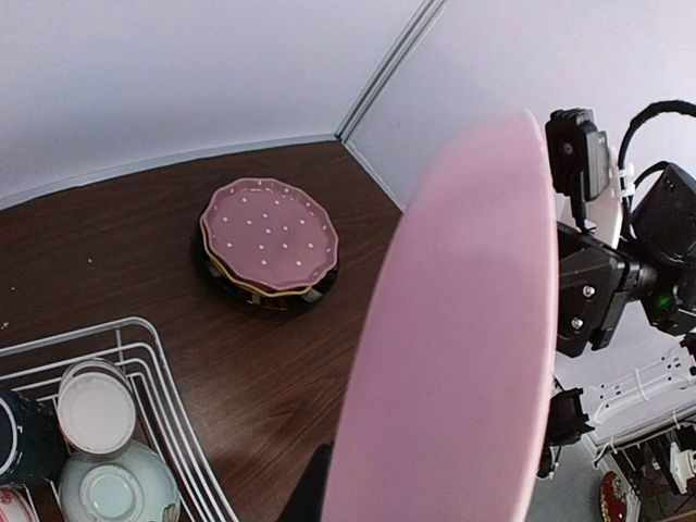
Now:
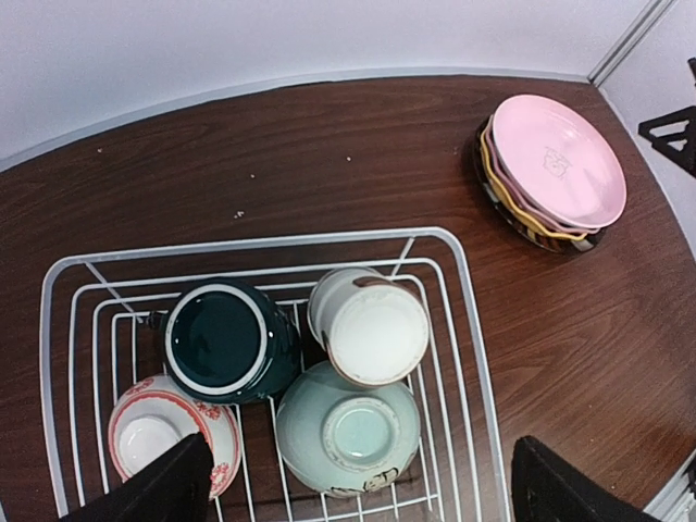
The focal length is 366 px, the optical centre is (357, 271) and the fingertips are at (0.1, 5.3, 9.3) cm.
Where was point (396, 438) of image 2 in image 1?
[138, 496]
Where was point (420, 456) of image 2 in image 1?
[185, 510]
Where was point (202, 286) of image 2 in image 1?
out of view
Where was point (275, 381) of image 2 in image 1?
[37, 467]
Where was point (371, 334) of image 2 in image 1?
[88, 413]
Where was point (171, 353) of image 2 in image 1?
out of view
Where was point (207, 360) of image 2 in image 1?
out of view
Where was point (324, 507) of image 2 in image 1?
out of view
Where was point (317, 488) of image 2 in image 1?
out of view
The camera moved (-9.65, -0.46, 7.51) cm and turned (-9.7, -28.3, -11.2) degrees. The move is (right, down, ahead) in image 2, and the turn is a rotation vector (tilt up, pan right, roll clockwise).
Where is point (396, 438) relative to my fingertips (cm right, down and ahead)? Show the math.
Match in image 1: (138, 496)
Lens distortion: too large to triangulate
Estimated depth ≈ 23.2 cm
Right of the camera ≈ 2.7 cm
Down from the camera ≈ 11.4 cm
From the fingertips = (right, down, depth) − fingertips = (2.7, 11.4, 23.2) − (0.1, 5.3, 9.3) = (2.6, 6.1, 13.9) cm
Between the fingers? no
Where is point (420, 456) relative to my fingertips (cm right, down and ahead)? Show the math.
Match in image 1: (185, 510)
Lens distortion: too large to triangulate
Estimated depth ≈ 31.1 cm
Right of the camera ≈ 5.9 cm
Down from the camera ≈ 17.3 cm
From the fingertips = (right, down, depth) − fingertips = (5.9, 17.3, 31.1) − (0.1, 5.3, 9.3) = (5.8, 12.0, 21.8) cm
Between the fingers? no
